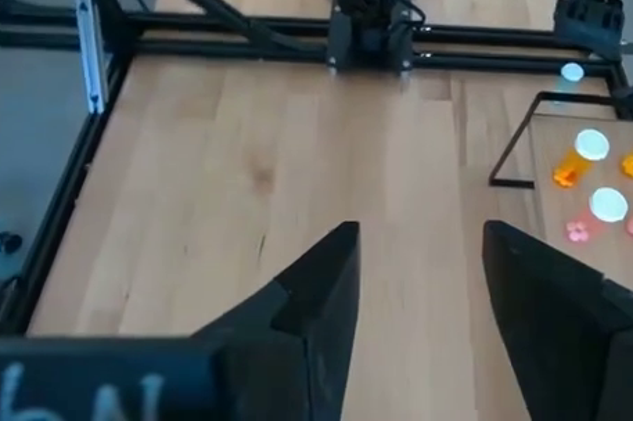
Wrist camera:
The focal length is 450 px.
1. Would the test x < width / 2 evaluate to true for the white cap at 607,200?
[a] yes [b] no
b
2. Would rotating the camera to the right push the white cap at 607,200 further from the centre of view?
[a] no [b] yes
a
